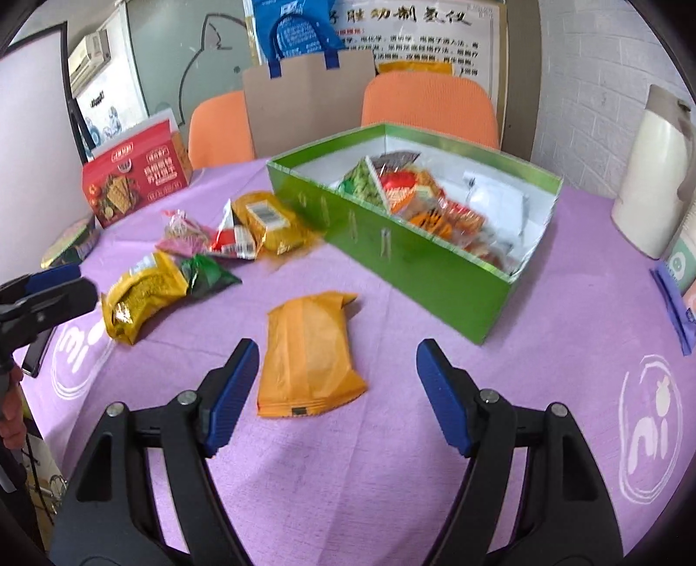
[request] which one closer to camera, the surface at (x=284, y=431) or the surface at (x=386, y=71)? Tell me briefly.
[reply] Pretty sure it's the surface at (x=284, y=431).
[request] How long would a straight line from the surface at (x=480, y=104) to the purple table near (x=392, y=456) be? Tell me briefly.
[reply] About 73.2 cm.
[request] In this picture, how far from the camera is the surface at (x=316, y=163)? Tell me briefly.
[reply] The depth is 33.1 cm.
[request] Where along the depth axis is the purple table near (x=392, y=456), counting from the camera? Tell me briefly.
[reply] It's about 12.6 cm away.
